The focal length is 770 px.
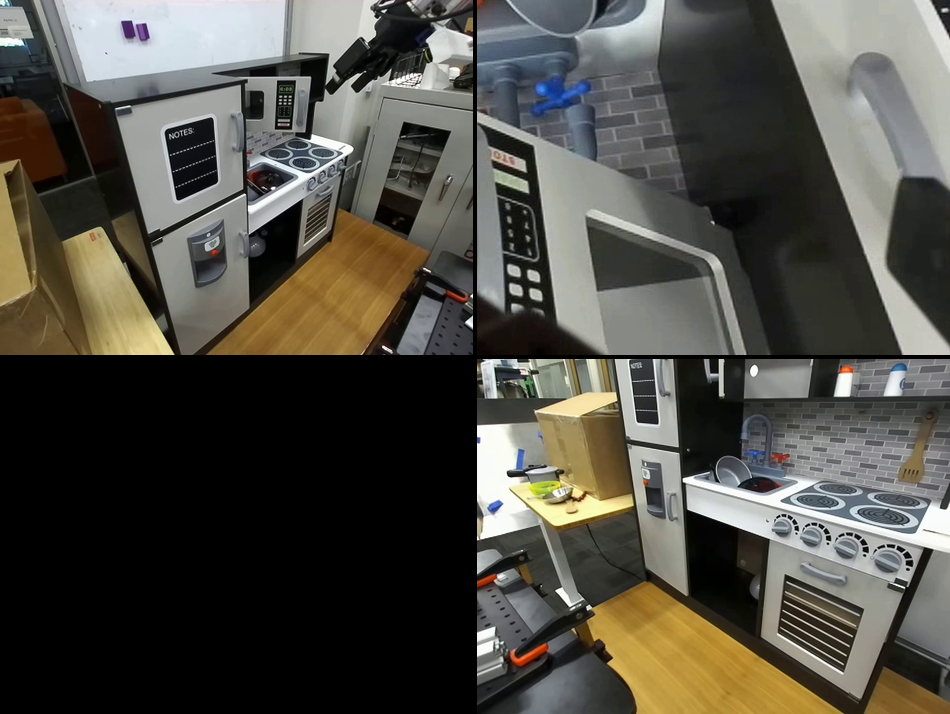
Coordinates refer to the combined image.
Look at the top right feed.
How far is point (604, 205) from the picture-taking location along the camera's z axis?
16.76 inches

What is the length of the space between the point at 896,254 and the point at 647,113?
1.792ft

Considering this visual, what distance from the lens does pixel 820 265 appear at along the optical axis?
387 mm

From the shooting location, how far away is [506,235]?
345 mm

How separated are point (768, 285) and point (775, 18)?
156 mm

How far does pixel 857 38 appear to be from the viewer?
16.55 inches

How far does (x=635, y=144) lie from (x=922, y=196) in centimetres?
54.0

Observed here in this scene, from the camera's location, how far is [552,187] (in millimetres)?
390

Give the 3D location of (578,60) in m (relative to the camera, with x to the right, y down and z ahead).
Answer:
(-0.116, -0.102, 0.658)

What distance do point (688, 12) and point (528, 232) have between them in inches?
10.51

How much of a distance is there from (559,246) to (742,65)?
0.163m

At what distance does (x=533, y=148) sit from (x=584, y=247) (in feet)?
0.188

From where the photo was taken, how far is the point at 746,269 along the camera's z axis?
20.12 inches

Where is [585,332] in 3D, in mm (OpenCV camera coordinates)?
(-60, 73, 362)

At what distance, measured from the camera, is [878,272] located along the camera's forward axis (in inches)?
14.11

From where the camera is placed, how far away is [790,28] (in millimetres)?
419

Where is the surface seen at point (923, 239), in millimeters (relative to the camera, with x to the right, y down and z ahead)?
(39, 12, 162)

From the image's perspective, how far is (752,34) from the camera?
43.6cm
